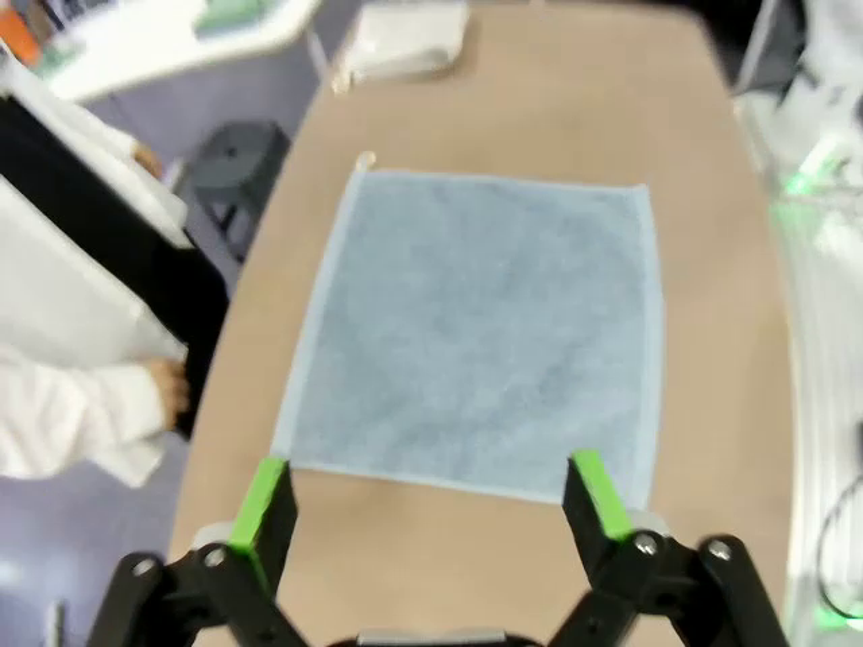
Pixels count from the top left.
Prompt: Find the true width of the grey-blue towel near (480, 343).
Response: 35.5 cm

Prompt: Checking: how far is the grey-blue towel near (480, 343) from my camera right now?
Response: 45.4 cm

